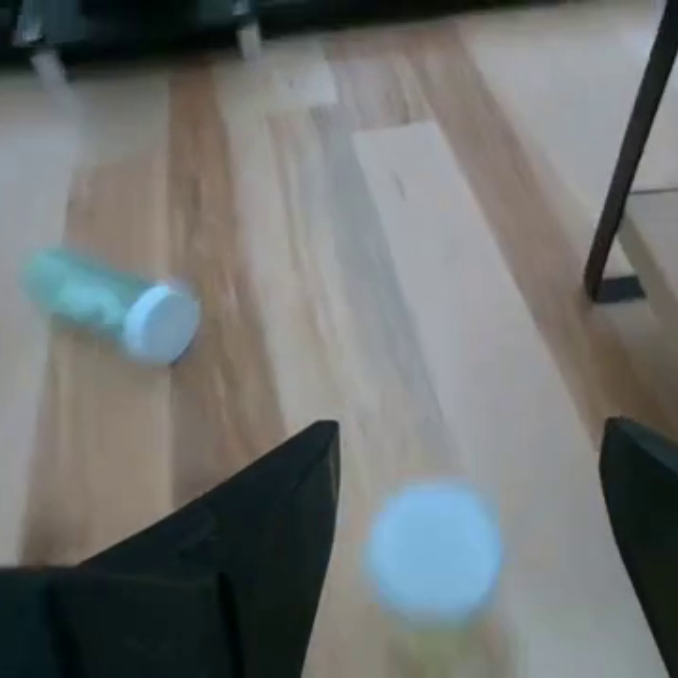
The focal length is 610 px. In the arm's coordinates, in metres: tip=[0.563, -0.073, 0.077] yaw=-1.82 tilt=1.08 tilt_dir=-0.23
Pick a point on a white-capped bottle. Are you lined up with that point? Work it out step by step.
White-capped bottle: at (432, 552)
Going straight down, the gripper lands at: (473, 490)
Offset right in the picture ~ -0.009 m
Offset up in the picture ~ -0.014 m
Picture right, in the arm's axes = (cos(yaw), sin(yaw)) = (cos(-1.82), sin(-1.82)) = (-0.247, -0.969)
Picture up, in the arm's axes = (-sin(yaw), cos(yaw)) = (0.969, -0.247)
Move = offset right * picture right + offset up * picture up = -0.009 * (-0.247, -0.969) + (-0.014) * (0.969, -0.247) = (-0.011, 0.012) m
New position = tip + move = (0.563, -0.073) + (-0.011, 0.012) = (0.552, -0.061) m
Length of the move = sqrt((-0.011)**2 + 0.012**2) = 0.016 m
Lined up (within 0.02 m)? 0.016 < 0.02, so yes
